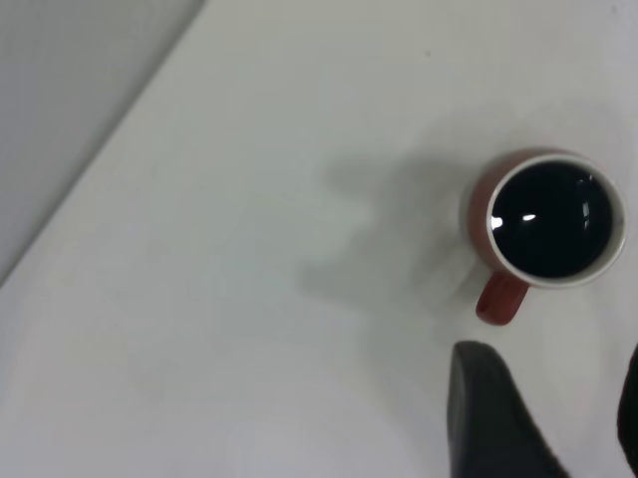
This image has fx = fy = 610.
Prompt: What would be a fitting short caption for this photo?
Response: Red mug on a white surface

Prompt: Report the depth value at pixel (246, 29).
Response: Approximately 46.5 centimeters.

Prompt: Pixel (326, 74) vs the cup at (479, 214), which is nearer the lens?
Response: The cup at (479, 214).

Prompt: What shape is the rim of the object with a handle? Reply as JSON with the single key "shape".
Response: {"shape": "round"}

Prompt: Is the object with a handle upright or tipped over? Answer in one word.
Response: Upright

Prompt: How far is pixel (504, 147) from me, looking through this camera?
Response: Approximately 45.2 centimeters.

